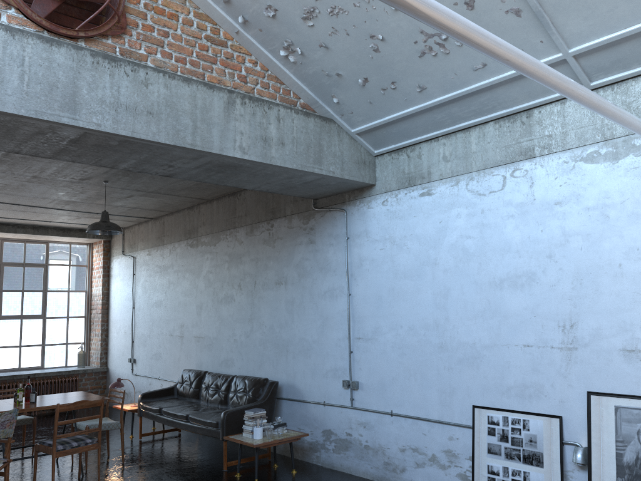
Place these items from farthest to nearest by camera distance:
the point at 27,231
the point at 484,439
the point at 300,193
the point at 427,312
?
1. the point at 27,231
2. the point at 300,193
3. the point at 427,312
4. the point at 484,439

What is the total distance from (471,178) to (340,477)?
3.75 m

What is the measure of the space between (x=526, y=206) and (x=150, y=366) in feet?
26.9

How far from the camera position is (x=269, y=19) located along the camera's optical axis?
17.3ft

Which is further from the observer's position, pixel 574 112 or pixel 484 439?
pixel 484 439

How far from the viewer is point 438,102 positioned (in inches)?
217

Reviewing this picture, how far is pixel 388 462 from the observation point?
6.22m

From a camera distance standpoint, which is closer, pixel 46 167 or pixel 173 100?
pixel 173 100

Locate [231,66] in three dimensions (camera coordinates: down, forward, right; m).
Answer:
(-1.75, 5.56, -0.89)

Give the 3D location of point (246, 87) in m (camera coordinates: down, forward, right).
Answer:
(-1.56, 5.65, -0.75)

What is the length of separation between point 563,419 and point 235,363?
5.17 metres

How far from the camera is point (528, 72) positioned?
270 cm

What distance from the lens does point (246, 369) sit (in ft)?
27.6

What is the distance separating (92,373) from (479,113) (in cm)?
1034

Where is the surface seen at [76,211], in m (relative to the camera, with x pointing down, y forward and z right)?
(-0.54, 10.26, -4.51)

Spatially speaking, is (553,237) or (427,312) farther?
(427,312)

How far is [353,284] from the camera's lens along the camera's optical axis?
22.4 ft

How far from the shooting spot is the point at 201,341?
9.46m

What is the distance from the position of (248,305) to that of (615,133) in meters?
5.57

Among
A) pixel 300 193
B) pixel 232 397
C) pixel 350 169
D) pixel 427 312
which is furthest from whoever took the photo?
pixel 232 397

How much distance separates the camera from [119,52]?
15.7 ft

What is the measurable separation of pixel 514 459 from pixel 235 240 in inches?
209

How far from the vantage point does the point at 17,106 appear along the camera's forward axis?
4.09m
